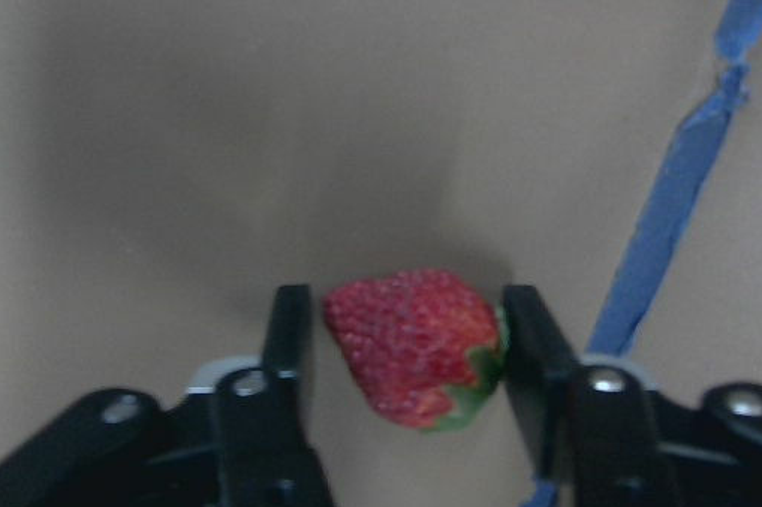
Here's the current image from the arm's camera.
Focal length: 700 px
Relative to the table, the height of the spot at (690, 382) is 0.00 metres.
